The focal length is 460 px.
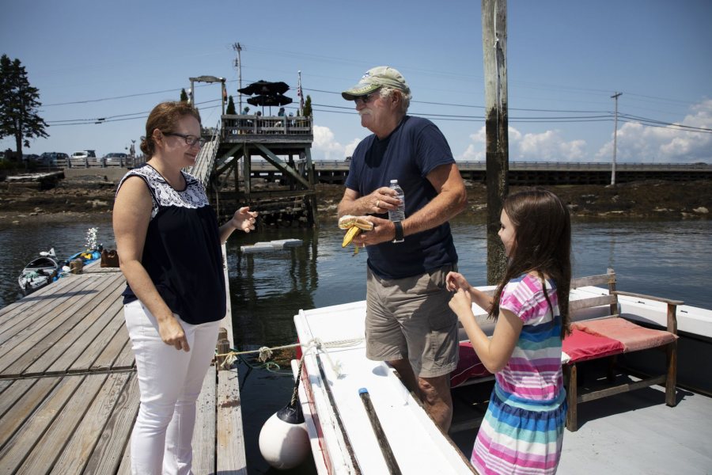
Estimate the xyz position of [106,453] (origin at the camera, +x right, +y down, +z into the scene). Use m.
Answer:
(-1.43, 1.23, 2.63)

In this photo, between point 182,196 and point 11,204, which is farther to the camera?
point 11,204

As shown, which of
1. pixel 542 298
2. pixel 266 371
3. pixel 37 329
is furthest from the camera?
pixel 266 371

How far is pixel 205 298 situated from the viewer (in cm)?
205

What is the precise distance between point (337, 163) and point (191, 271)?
4375cm

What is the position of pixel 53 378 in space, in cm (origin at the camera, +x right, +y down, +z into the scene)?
(-242, 113, 367)

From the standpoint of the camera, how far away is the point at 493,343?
1.71 meters

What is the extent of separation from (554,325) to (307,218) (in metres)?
23.8

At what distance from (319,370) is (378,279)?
915 millimetres

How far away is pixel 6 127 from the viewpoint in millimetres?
46719

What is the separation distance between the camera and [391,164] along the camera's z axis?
2359 millimetres

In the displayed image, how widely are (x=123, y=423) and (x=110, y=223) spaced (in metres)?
30.1

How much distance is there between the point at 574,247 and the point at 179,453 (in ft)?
57.6

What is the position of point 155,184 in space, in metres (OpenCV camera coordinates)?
(-0.87, -0.23, 1.99)

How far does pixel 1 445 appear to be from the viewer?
8.81 ft

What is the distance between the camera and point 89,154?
45.9 meters

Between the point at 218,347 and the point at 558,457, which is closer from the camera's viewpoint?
the point at 558,457

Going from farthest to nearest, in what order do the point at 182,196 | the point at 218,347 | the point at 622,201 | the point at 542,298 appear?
1. the point at 622,201
2. the point at 218,347
3. the point at 182,196
4. the point at 542,298

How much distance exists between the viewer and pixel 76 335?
190 inches

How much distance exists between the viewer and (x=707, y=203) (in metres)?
29.2

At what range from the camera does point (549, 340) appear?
1.72 meters

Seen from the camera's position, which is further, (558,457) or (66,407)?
(66,407)

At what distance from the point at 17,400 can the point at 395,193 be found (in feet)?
10.2
